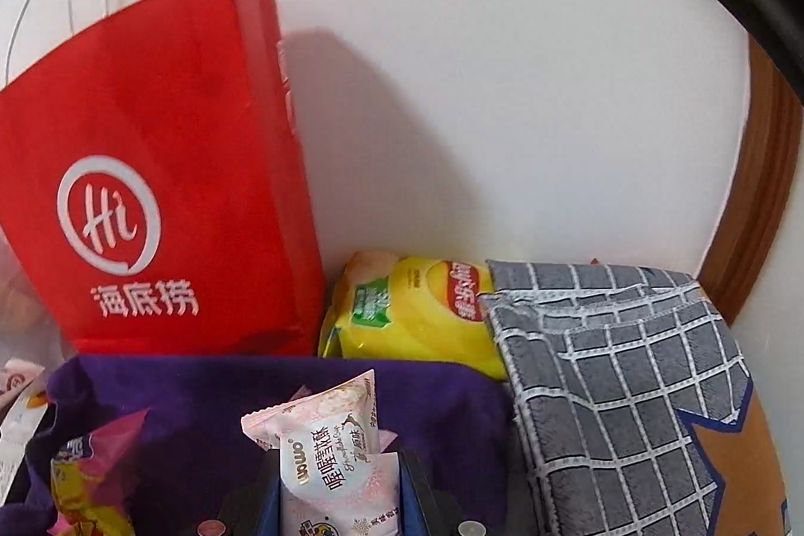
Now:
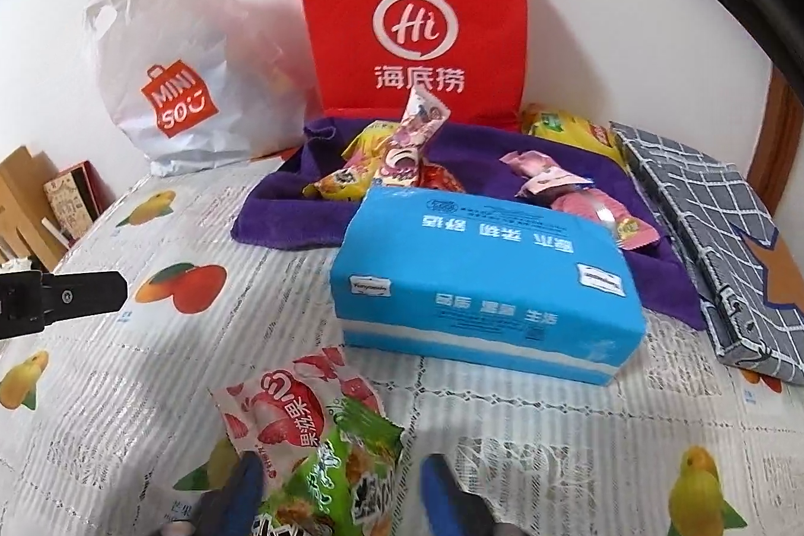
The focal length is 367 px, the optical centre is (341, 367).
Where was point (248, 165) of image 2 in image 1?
[22, 418]
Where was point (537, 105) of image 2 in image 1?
[358, 261]
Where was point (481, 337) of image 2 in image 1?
out of view
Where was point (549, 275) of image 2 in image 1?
out of view
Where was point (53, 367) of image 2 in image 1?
out of view
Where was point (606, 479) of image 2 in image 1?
out of view
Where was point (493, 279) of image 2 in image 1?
out of view
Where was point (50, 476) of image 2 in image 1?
out of view
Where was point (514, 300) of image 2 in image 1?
out of view
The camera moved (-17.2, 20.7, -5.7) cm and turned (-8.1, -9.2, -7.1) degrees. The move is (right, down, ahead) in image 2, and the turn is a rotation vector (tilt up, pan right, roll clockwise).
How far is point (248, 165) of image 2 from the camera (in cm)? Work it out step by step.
Match in image 1: (22, 418)
Lens distortion: too large to triangulate
Estimated depth ~ 37.0 cm
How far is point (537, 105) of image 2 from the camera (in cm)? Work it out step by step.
Match in image 1: (358, 261)
Lens distortion: too large to triangulate
Estimated depth ~ 32.4 cm
